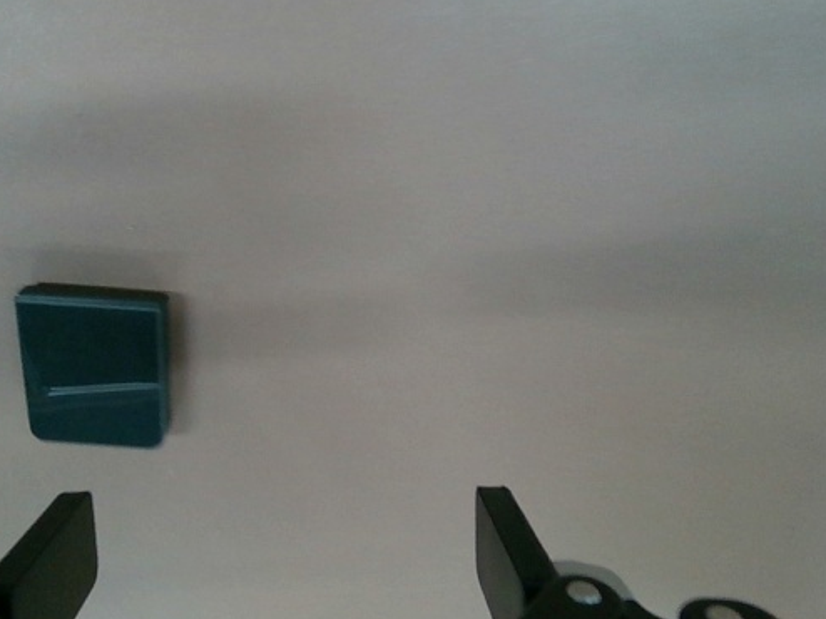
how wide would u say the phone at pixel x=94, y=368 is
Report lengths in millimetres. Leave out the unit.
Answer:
71
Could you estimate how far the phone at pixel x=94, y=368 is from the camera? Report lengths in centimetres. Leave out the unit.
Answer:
31.5
